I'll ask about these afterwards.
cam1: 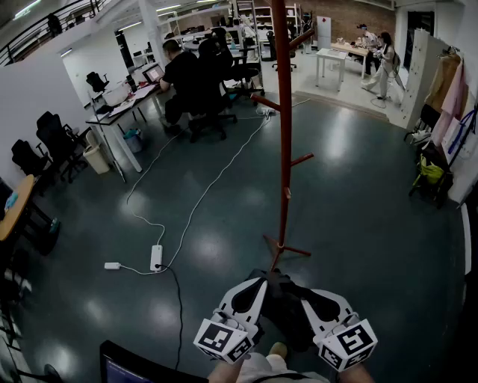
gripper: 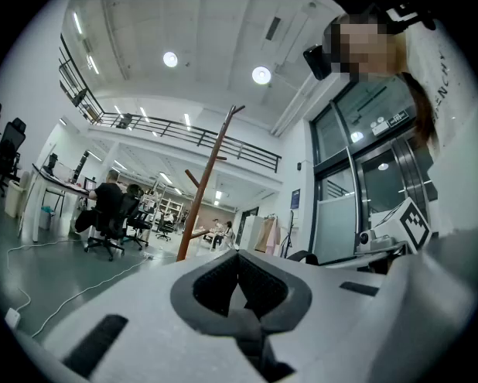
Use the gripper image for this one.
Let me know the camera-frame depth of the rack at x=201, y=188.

Approx. 0.50 m.

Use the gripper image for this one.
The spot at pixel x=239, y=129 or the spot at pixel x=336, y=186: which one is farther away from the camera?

The spot at pixel x=239, y=129.

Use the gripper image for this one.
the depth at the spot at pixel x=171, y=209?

Approx. 5.00 m.

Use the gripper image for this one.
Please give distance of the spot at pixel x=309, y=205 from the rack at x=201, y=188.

Approx. 2.53 m.

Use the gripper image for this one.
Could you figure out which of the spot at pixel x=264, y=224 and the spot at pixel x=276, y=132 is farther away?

The spot at pixel x=276, y=132.

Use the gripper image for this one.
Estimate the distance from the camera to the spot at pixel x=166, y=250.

Approx. 2.59 m.

